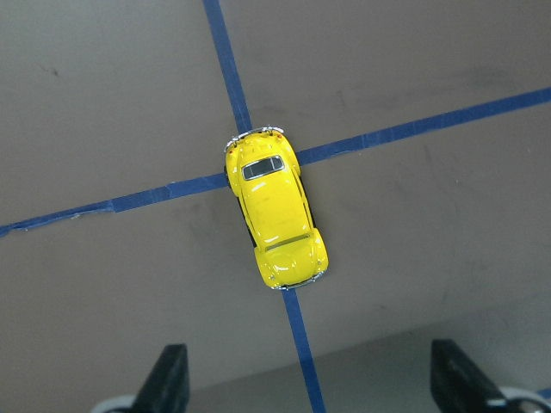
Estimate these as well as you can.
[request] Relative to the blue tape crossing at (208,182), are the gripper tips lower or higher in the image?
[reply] In the image, the gripper tips appear lower than the blue tape crossing at (208,182).
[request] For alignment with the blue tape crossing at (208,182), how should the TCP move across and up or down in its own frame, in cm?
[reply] Move the gripper 6.0 centimetres left and 6.1 centimetres up.
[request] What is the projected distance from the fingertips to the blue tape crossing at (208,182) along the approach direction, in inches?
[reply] Around 5.0 inches to go.
